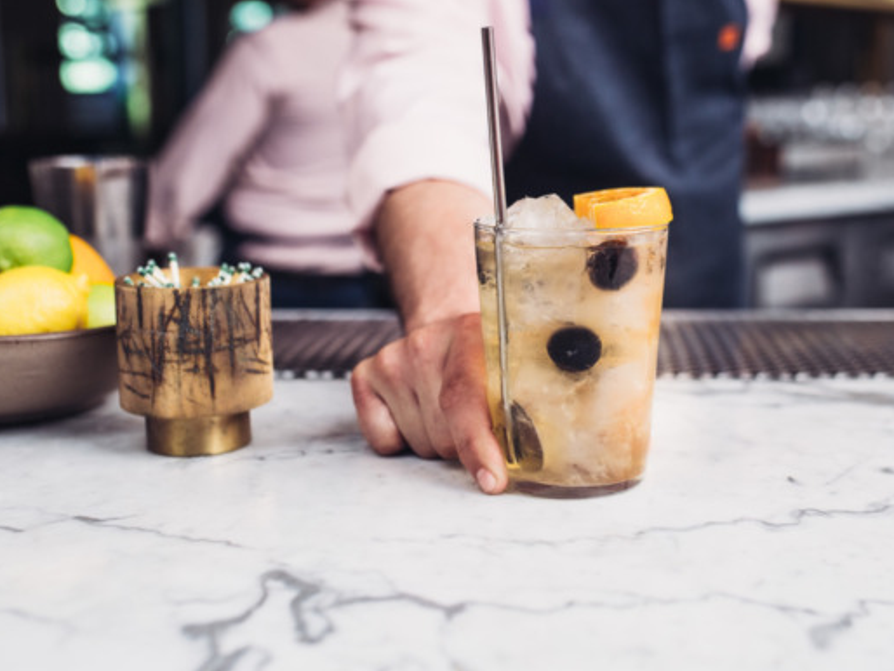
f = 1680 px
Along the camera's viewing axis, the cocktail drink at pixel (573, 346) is 76 centimeters out.
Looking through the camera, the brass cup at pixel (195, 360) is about 81 centimeters away.
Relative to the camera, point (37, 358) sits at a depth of 85 centimeters.
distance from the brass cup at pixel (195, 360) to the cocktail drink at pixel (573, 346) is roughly 19 centimeters
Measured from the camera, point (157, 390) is 82 centimeters away.
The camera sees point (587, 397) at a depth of 77 centimeters.
